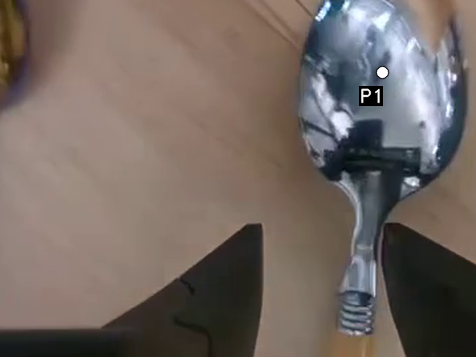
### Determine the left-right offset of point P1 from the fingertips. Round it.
right 1cm

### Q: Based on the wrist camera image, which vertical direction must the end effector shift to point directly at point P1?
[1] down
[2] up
[2] up

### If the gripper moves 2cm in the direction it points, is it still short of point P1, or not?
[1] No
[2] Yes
[1] No

